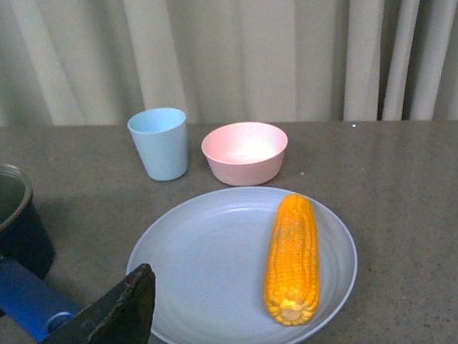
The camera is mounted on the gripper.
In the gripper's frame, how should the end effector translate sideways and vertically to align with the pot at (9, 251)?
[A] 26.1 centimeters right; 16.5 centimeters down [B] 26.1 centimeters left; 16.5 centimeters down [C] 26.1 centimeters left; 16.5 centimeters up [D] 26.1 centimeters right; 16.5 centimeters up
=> [B] 26.1 centimeters left; 16.5 centimeters down
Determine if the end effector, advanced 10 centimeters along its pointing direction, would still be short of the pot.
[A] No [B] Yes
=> [B] Yes
